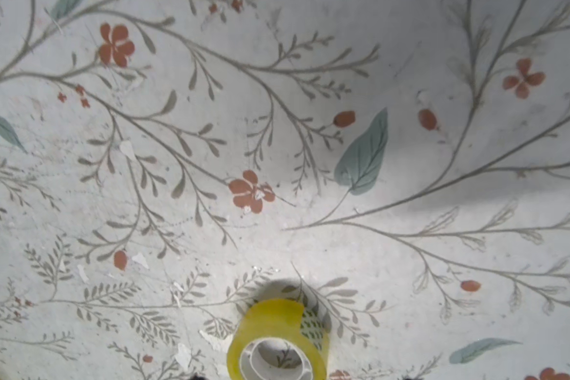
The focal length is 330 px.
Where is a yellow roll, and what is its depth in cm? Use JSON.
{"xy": [276, 356], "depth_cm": 17.6}
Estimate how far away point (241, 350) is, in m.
0.154
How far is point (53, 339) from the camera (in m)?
0.196
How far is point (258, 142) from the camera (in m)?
0.137
